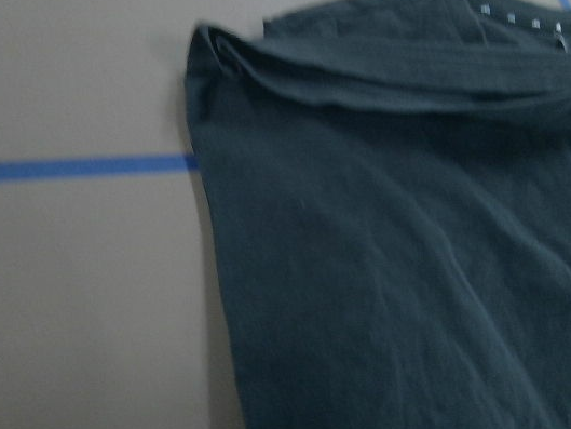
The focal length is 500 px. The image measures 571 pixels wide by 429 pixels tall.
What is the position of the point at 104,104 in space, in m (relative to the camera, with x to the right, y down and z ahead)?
(-0.089, -0.054, 0.245)

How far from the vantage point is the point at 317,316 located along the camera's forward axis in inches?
8.87

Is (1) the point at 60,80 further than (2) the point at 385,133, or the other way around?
(2) the point at 385,133

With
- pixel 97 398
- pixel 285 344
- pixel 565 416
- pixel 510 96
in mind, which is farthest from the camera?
pixel 510 96

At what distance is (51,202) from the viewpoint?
0.22 metres

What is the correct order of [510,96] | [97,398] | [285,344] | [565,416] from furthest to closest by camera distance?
[510,96] → [565,416] → [285,344] → [97,398]

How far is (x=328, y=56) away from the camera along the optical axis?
278 mm

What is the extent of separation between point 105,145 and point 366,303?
0.14m

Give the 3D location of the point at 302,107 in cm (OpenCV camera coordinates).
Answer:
(0.9, -5.6, 26.4)

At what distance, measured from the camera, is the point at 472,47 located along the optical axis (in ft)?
1.02

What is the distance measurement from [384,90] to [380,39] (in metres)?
0.04

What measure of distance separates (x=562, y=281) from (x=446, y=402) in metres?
0.10

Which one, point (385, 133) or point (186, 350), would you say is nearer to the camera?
point (186, 350)

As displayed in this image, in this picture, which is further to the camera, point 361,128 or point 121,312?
point 361,128

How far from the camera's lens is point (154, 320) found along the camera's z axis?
0.21m

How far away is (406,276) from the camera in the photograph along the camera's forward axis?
243 mm

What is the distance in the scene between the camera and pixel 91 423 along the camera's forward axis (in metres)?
0.19

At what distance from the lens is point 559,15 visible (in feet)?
1.18

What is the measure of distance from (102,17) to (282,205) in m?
0.14

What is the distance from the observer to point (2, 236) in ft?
0.69

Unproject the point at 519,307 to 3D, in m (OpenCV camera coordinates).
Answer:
(0.119, 0.047, 0.256)

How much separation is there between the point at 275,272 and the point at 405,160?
0.10 m

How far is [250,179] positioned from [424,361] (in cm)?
11.7
